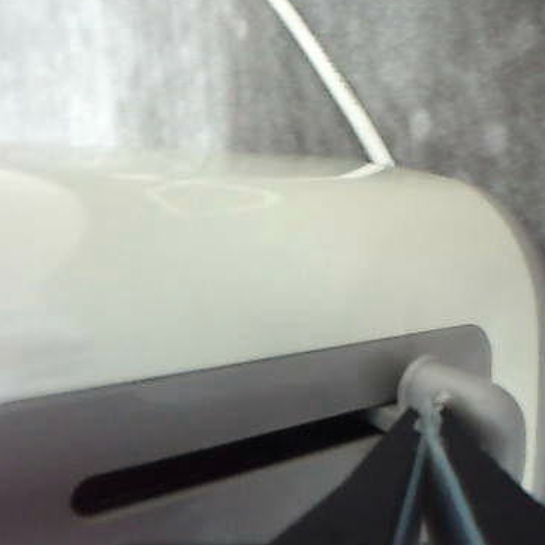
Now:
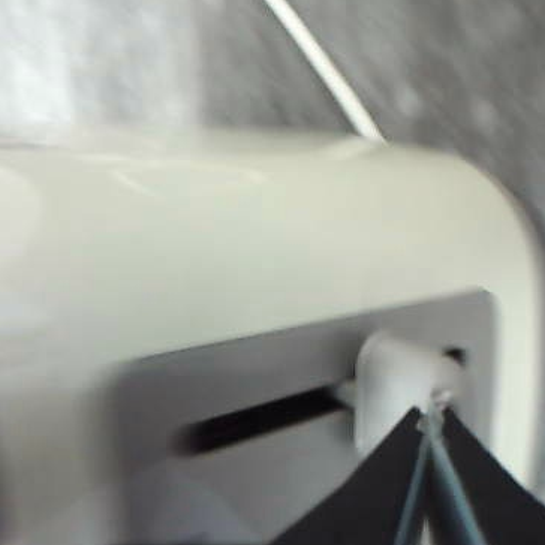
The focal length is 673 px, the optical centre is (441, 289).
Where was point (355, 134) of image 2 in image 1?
[367, 159]
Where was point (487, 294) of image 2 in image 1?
[480, 330]
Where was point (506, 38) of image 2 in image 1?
[523, 57]
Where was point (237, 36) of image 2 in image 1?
[264, 66]
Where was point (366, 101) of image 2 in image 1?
[382, 127]
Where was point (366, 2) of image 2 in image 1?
[385, 26]
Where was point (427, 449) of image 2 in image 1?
on the gripper
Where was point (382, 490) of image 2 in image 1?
on the gripper
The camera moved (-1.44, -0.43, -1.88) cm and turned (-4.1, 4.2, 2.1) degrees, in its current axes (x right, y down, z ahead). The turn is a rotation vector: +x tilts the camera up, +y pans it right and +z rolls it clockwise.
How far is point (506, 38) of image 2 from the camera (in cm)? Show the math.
Same point in image 1: (523, 57)
Lens distortion: small
Without the rotation = (523, 57) rotated by (4.1, -4.2, -2.1) degrees = (465, 1)
Parallax in x = 465 - 506 = -41 px
Pixels from centre = 465 - 441 = 24 px
Depth = (focal length · move right - pixels from centre · move ahead) / parallax = (673 · (-1.44) - 24 · (-1.88)) / (-41) = (-969.12 - (-45.12)) / (-41) = -924 / (-41) = 22.5 cm
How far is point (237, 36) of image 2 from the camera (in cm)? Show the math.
Same point in image 1: (264, 66)
Lens distortion: small
Without the rotation = (264, 66) rotated by (4.1, -4.2, -2.1) degrees = (195, 13)
Parallax in x = 195 - 237 = -42 px
Pixels from centre = 195 - 441 = -246 px
Depth = (focal length · move right - pixels from centre · move ahead) / parallax = (673 · (-1.44) - (-246) · (-1.88)) / (-42) = (-969.12 - 462.48) / (-42) = -1431.6 / (-42) = 34.1 cm
